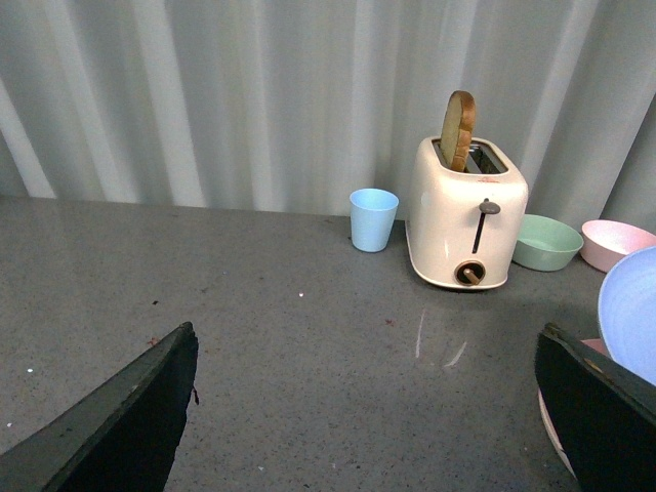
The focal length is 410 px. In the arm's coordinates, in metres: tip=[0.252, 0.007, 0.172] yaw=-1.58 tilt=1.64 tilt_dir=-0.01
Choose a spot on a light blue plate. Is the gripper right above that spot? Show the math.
Light blue plate: pixel (627, 294)
Where the gripper would land: below the picture
Gap right in the picture ≈ 0.242 m
Gap up in the picture ≈ 0.201 m
Picture right, in the arm's axes = (cos(yaw), sin(yaw)) = (cos(-1.58), sin(-1.58)) = (-0.009, -1.000)
Picture up, in the arm's axes = (-sin(yaw), cos(yaw)) = (1.000, -0.009)
Move = gap right × picture right + gap up × picture up = 0.242 × (-0.009, -1.000) + 0.201 × (1.000, -0.009) = (0.199, -0.244) m
New position = tip + move = (0.252, 0.007) + (0.199, -0.244) = (0.451, -0.237) m
Length of the move = √(0.199² + (-0.244)²) = 0.315 m
Lined up (within 0.02 m)? 0.315 ≥ 0.02, so no
